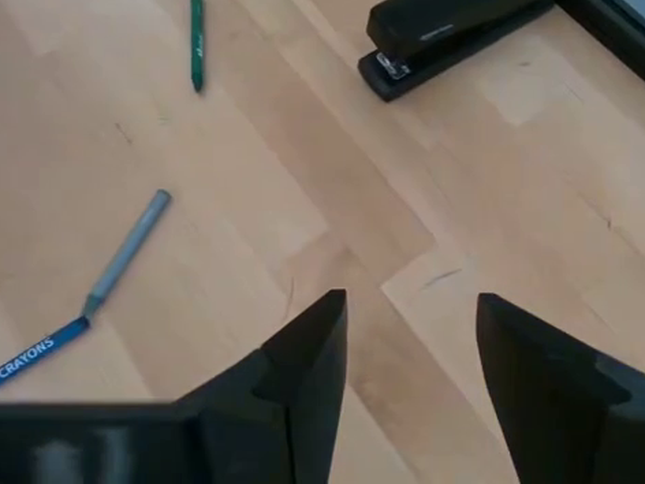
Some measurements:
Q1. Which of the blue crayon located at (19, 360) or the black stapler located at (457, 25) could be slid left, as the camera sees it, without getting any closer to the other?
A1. the blue crayon

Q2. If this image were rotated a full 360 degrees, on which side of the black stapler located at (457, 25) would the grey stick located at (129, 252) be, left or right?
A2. left

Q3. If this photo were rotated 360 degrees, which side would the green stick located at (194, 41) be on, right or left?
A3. left

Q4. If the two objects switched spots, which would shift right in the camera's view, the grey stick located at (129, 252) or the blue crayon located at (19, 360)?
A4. the blue crayon

